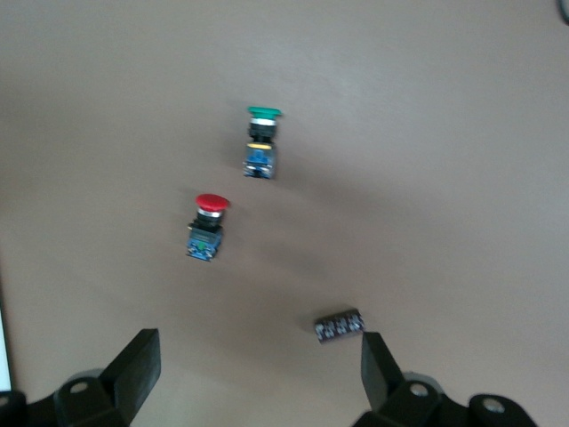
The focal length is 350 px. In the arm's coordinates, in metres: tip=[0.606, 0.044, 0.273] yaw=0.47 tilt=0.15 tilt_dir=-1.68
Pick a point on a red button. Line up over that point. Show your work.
Red button: at (208, 202)
Where the gripper would land: (294, 209)
Offset right in the picture ≈ -0.101 m
Offset up in the picture ≈ 0.013 m
Picture right, in the arm's axes = (cos(yaw), sin(yaw)) = (cos(0.47), sin(0.47)) = (0.892, 0.453)
Picture up, in the arm's axes = (-sin(yaw), cos(yaw)) = (-0.453, 0.892)
Move = offset right · picture right + offset up · picture up = -0.101 · (0.892, 0.453) + 0.013 · (-0.453, 0.892) = (-0.096, -0.034) m
Target = tip + move = (0.606, 0.044) + (-0.096, -0.034) = (0.510, 0.010) m
Distance to move = √((-0.096)² + (-0.034)²) = 0.102 m
Lined up before the move (within 0.02 m)? 0.102 ≥ 0.02, so no
